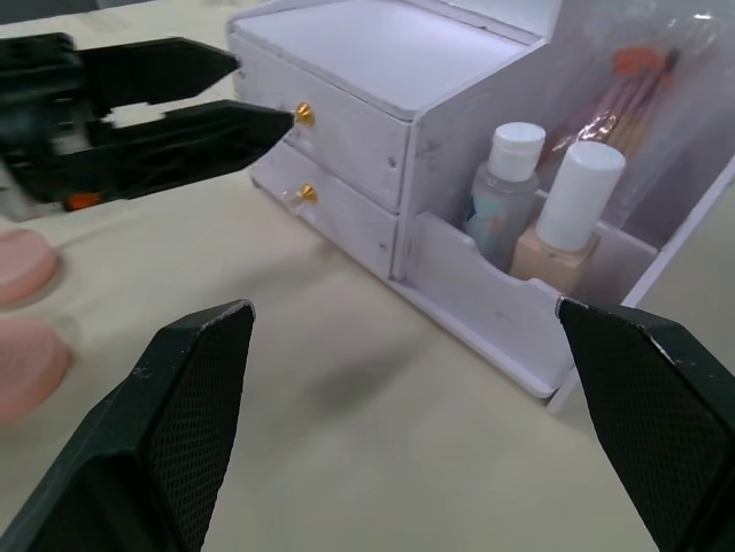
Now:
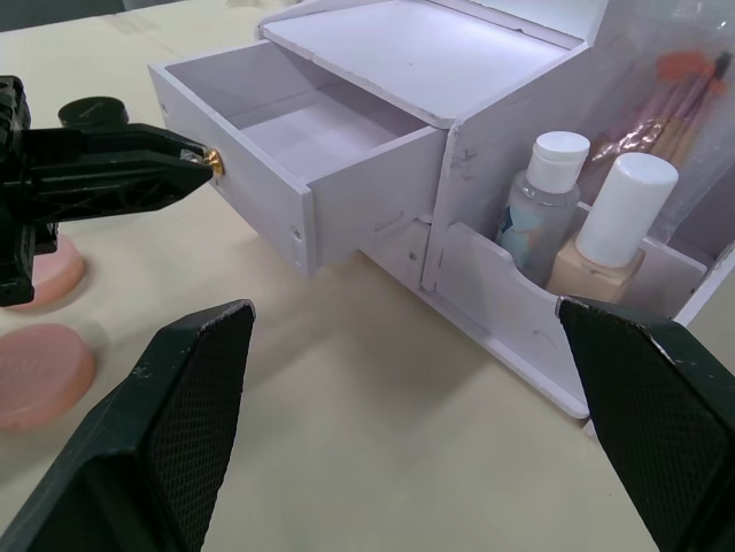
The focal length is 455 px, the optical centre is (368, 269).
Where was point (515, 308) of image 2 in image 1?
[480, 293]
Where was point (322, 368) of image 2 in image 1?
[295, 356]
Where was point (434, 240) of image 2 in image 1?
[402, 230]
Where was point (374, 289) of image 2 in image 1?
[347, 279]
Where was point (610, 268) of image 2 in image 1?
[567, 252]
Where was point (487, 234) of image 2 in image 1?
[453, 221]
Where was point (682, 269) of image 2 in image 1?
[635, 252]
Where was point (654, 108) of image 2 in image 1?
[609, 101]
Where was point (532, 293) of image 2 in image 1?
[496, 278]
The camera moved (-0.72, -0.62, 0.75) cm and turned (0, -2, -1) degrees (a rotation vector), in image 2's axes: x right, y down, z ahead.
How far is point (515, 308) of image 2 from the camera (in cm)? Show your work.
Match in image 1: (480, 293)
Lens distortion: small
With the camera's turn undone = (480, 293) rotated by (0, 2, 1) degrees = (497, 295)
Parallax in x = 497 − 515 = -18 px
Pixels from centre = 497 − 368 = 129 px
Depth = (focal length × move right − pixels from centre × move ahead) / parallax = (455 × (-0.72) − 129 × 0.75) / (-18) = (-327.6 − 96.75) / (-18) = -424.35 / (-18) = 23.6 cm
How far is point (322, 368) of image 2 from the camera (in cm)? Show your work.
Match in image 1: (295, 356)
Lens distortion: small
With the camera's turn undone = (295, 356) rotated by (0, 2, 1) degrees = (310, 354)
Parallax in y = 354 − 368 = -14 px
Pixels from centre = 354 − 269 = 85 px
Depth = (focal length × move down − pixels from centre × move ahead) / parallax = (455 × (-0.62) − 85 × 0.75) / (-14) = (-282.1 − 63.75) / (-14) = -345.85 / (-14) = 24.7 cm
